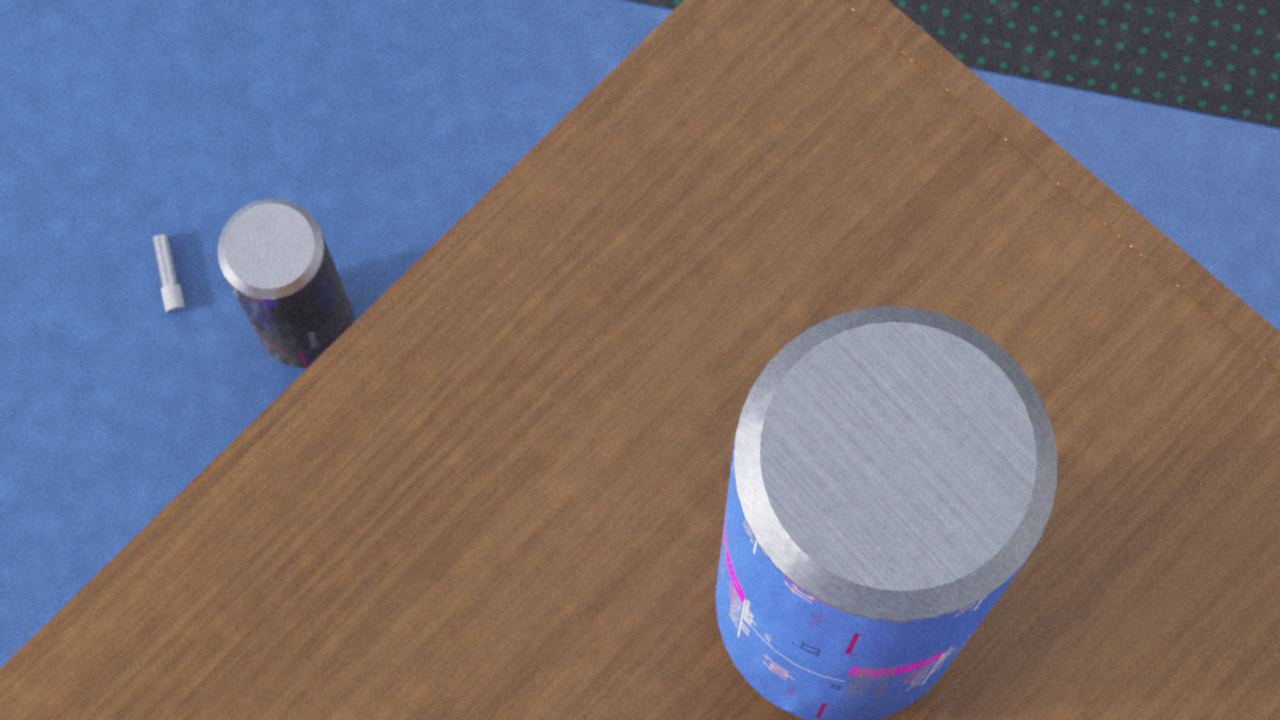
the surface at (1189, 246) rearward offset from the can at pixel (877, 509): 0.96 metres
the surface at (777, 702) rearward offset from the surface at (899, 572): 0.12 metres
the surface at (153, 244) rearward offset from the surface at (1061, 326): 0.80 metres
